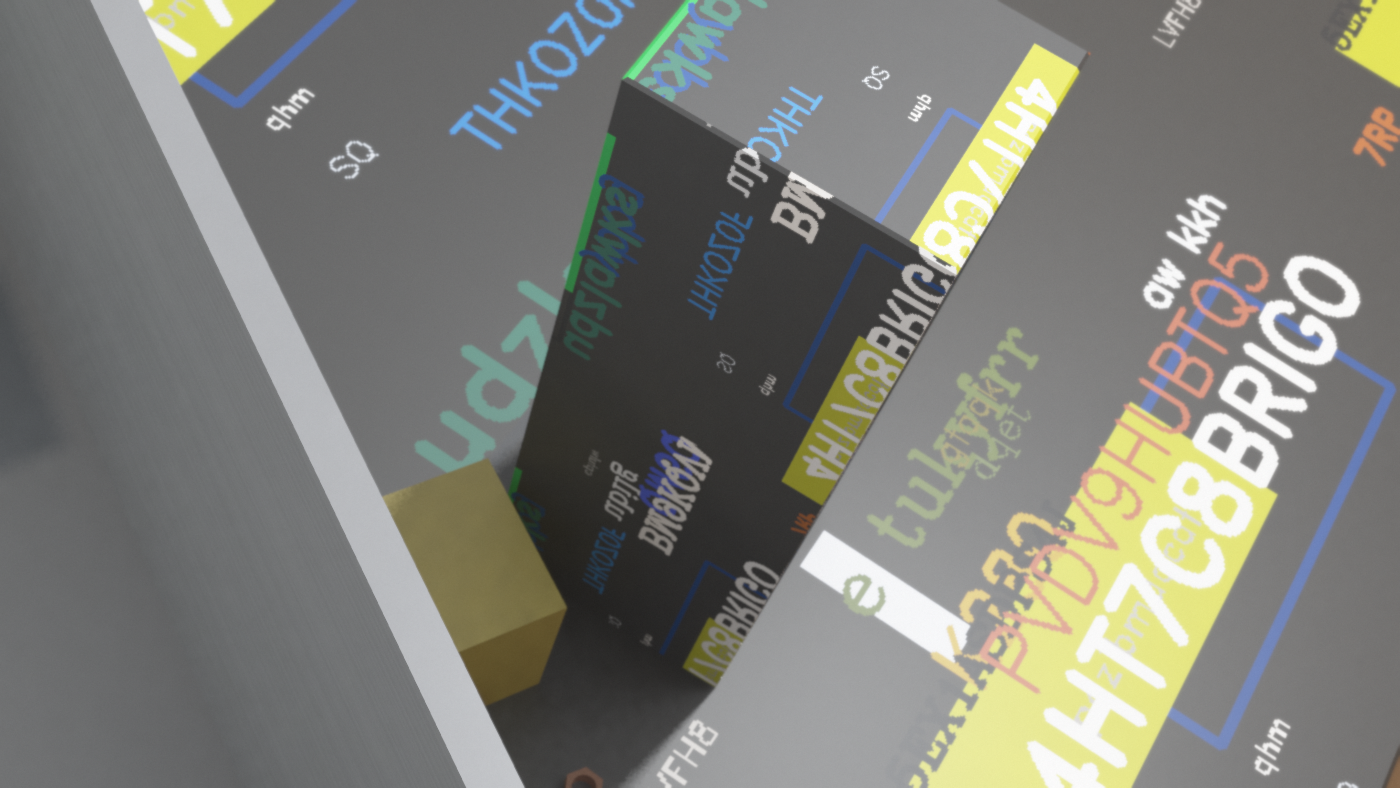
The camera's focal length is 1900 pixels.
Query: Looking at this photo, what's the depth of pixel column 388, row 303? Round it.
Result: Its depth is about 23 inches.
Query: Judging from the image, how far is the box at column 762, row 288 from pixel column 559, row 415? Round it.
Result: It comes to 4 inches.
Query: How far does the box at column 762, row 288 lie from the point of view of this shot? Round it.
Result: The camera is 15 inches from the box at column 762, row 288.
Query: Range to pixel column 662, row 110? Round it.
Result: Pixel column 662, row 110 sits about 14 inches away.
Query: How far does the camera sit from pixel column 92, row 5? Round it.
Result: Close to 13 inches.
Query: What depth does the camera see pixel column 536, row 577 at? Round it.
Result: Depth: 19 inches.
Query: For this image, determine the depth of pixel column 507, row 437. Round it.
Result: Its depth is about 22 inches.
Query: What depth would a depth sensor at the camera report for pixel column 559, row 415? Round it.
Result: Approximately 18 inches.
